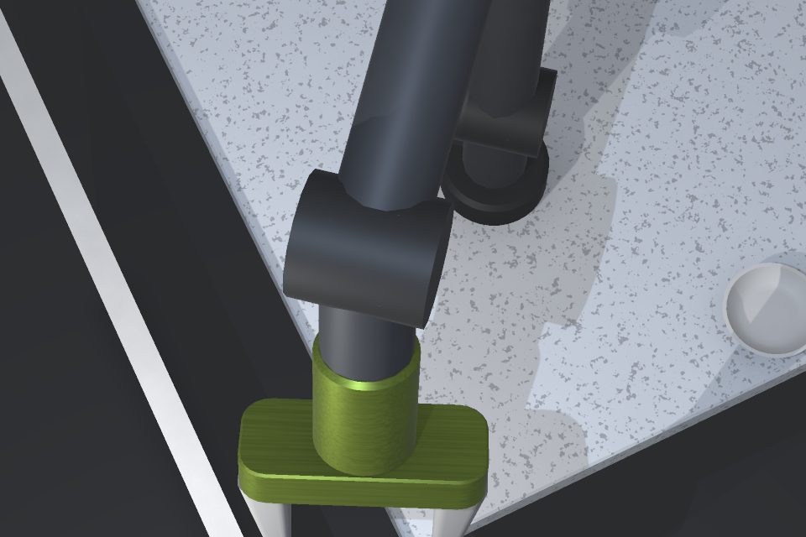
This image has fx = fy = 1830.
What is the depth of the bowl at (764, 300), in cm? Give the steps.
Physical size ≈ 7.3 cm
Edges: (764, 263), (764, 356)
Size in the image = 356 - 263 = 93 px
Distance = focal length · physical size / size in the image = 1830 · 7.3 / 93 = 143.6 cm
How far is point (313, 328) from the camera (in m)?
1.395
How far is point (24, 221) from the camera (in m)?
2.330
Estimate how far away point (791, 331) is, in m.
1.387
